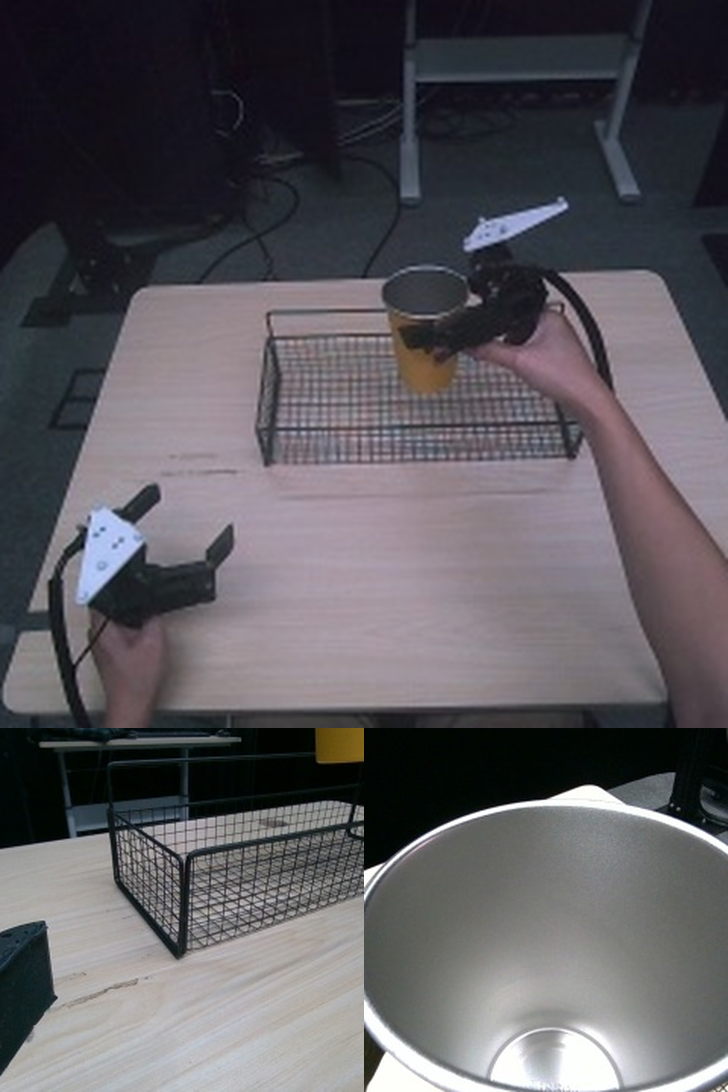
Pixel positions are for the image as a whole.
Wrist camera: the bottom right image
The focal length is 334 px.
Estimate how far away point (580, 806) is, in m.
0.095
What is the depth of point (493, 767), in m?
1.115
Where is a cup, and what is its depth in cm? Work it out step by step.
Position in the image: (569, 958)
Edge pixels: (572, 800), (572, 1055)
Span in the image = 1055 − 800 = 255 px
Physical span ≈ 8.2 cm
Distance from the camera = focal length × physical span ÷ span in the image = 334 × 8.2 ÷ 255 = 10.7 cm
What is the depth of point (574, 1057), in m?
0.109
